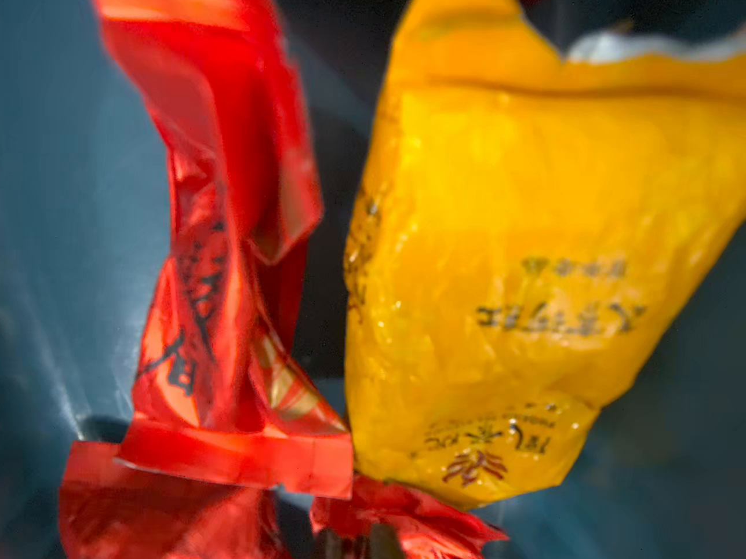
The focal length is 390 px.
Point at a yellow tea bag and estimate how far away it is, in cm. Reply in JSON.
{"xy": [563, 185], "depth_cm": 5.3}
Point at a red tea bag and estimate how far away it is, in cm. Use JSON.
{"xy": [235, 419], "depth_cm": 8.1}
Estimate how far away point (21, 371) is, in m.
0.094
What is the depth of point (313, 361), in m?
0.107
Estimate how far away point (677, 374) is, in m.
0.078
